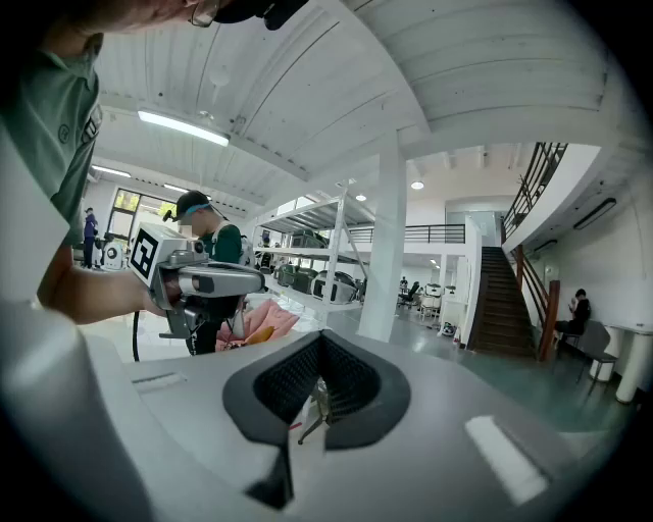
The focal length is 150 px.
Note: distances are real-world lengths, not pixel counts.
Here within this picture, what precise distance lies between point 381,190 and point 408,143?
60.9 cm

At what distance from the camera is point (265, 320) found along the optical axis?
1.495 m

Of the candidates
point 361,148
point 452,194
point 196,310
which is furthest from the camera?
point 452,194

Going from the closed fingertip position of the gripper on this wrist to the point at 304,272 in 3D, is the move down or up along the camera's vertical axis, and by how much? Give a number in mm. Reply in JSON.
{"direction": "down", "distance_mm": 112}

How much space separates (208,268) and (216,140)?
6.884ft

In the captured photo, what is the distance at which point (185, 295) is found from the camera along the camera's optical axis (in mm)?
169

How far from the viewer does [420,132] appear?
1.117m

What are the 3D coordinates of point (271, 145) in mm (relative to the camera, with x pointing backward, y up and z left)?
(-1893, 1625, 757)

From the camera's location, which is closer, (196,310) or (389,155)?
(196,310)

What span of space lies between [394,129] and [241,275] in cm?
205.8

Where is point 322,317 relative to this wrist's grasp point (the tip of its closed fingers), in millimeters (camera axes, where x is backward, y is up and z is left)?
(-958, -381, 2)

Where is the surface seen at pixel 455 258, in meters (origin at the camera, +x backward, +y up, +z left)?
(-5.567, -0.056, -5.741)

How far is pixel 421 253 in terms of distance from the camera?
240.13 inches

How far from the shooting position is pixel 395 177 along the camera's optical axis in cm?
131.0

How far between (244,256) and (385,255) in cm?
110.9

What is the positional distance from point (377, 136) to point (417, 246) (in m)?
6.068

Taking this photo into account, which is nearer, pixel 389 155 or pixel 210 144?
pixel 389 155

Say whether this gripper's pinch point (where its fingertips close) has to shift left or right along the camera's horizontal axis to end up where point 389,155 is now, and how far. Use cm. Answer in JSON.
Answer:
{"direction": "right", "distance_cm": 68.8}

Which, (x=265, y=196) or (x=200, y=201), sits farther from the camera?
(x=265, y=196)

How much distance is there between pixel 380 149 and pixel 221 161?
8.913 ft

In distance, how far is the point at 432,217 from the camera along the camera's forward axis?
6063 mm

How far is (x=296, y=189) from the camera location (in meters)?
2.748

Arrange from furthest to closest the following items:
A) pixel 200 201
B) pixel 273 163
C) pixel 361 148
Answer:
pixel 273 163, pixel 361 148, pixel 200 201

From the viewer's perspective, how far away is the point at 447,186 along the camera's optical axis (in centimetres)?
547.0

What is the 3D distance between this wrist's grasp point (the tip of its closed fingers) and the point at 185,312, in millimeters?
203

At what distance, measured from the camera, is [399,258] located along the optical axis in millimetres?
1334

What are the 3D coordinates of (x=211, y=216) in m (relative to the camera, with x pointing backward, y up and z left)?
(-0.792, 0.243, 0.672)
